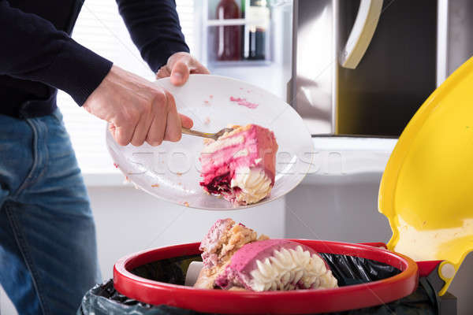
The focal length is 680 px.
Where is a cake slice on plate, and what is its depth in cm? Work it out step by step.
Location: (240, 164)
Edge pixels: (211, 194), (271, 131)
Apparent size = √((271 - 211)² + (194 - 131)²) = 87 px
Physical size ≈ 10.8 cm
Depth = focal length · physical size / apparent size = 680 · 10.8 / 87 = 84.4 cm
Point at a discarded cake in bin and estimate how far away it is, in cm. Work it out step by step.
Location: (258, 261)
Edge pixels: (200, 249), (336, 279)
Apparent size = √((336 - 200)² + (279 - 249)²) = 139 px
Physical size ≈ 15.5 cm
Depth = focal length · physical size / apparent size = 680 · 15.5 / 139 = 75.8 cm
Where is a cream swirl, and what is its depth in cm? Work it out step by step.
Location: (292, 272)
Edge pixels: (250, 272), (330, 271)
Apparent size = √((330 - 250)² + (272 - 271)²) = 80 px
Physical size ≈ 8.9 cm
Depth = focal length · physical size / apparent size = 680 · 8.9 / 80 = 75.7 cm
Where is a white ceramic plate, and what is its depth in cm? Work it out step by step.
Location: (212, 117)
Edge pixels: (116, 164), (302, 120)
Apparent size = √((302 - 116)² + (164 - 120)²) = 191 px
Physical size ≈ 26.3 cm
Depth = focal length · physical size / apparent size = 680 · 26.3 / 191 = 93.6 cm
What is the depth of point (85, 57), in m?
0.791
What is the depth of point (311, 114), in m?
1.183
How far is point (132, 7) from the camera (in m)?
1.121
